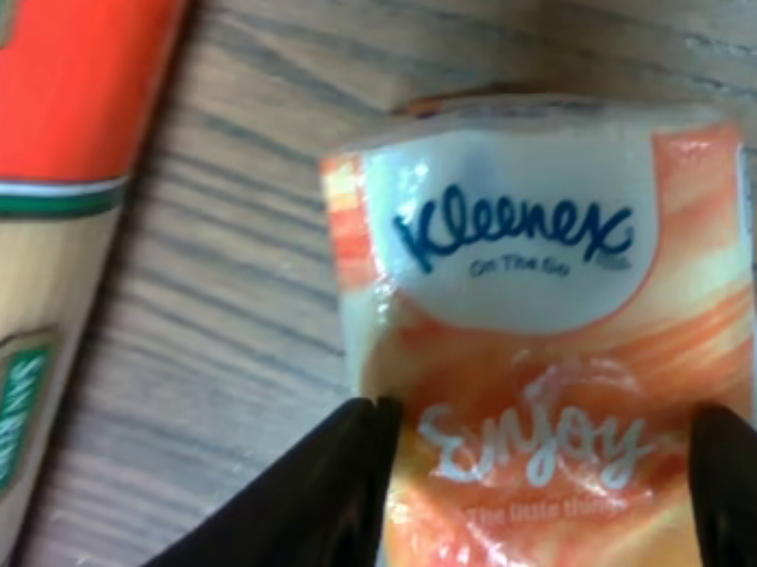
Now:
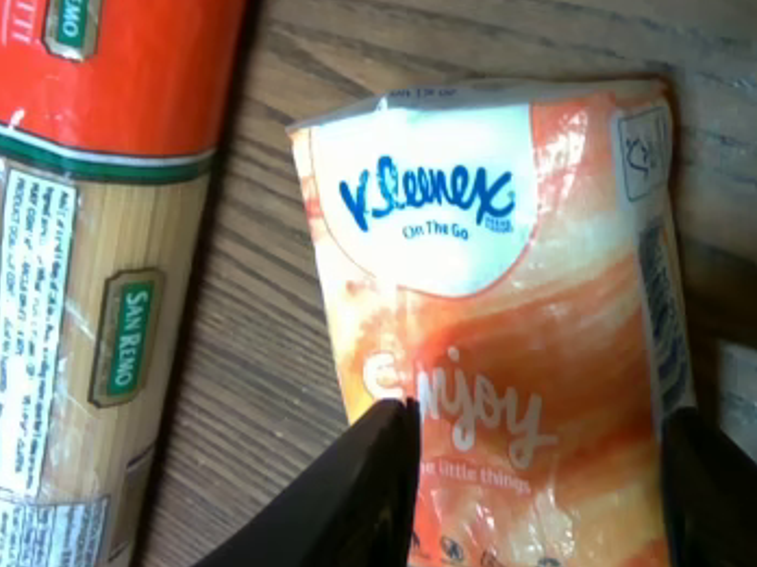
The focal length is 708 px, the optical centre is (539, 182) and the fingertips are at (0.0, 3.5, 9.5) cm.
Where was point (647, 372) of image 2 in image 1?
[750, 394]
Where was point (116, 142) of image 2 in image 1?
[25, 165]
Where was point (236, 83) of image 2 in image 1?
[167, 85]
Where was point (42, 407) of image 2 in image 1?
out of view
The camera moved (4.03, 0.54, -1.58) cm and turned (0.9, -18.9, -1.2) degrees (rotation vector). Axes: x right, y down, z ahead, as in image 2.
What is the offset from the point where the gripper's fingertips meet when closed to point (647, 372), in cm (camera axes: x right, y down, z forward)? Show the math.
In image 1: (750, 394)
Lens distortion: small
Corrected for the turn = (750, 394) rotated by (-0.9, 18.9, 1.2) degrees = (1040, 453)
Parallax in x = 1040 - 647 = 393 px
Pixels from centre = 1040 - 539 = 501 px
Depth = (focal length * move right - pixels from centre * move ahead) / parallax = (708 * 4.03 - 501 * (-1.58)) / 393 = (2853.24 - (-791.58)) / 393 = 3644.82 / 393 = 9.3 cm
Right of the camera = (x - centre x) * depth / focal length = (647 - 539) * 9.3 / 708 = 1.4 cm
Down from the camera = (y - centre y) * depth / focal length = (372 - 182) * 9.3 / 708 = 2.5 cm
From the fingertips = (right, down, depth) - fingertips = (1.4, 2.5, 9.3) - (0.0, 3.5, 9.5) = (1.4, -1.0, -0.2) cm
Would the fingertips close on that exact spot? yes
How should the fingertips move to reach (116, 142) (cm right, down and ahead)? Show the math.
In image 1: (25, 165)
Lens distortion: small
Corrected for the turn = (25, 165) rotated by (-0.9, 18.9, 1.2) degrees = (322, 171)
Parallax in x = 322 - 116 = 206 px
Pixels from centre = 322 - 539 = -217 px
Depth = (focal length * move right - pixels from centre * move ahead) / parallax = (708 * 4.03 - (-217) * (-1.58)) / 206 = (2853.24 - 342.86) / 206 = 2510.38 / 206 = 12.2 cm
Right of the camera = (x - centre x) * depth / focal length = (116 - 539) * 12.2 / 708 = -7.3 cm
Down from the camera = (y - centre y) * depth / focal length = (142 - 182) * 12.2 / 708 = -0.7 cm
From the fingertips = (right, down, depth) - fingertips = (-7.3, -0.7, 12.2) - (0.0, 3.5, 9.5) = (-7.3, -4.2, 2.7) cm
Would the fingertips close on that exact spot? no
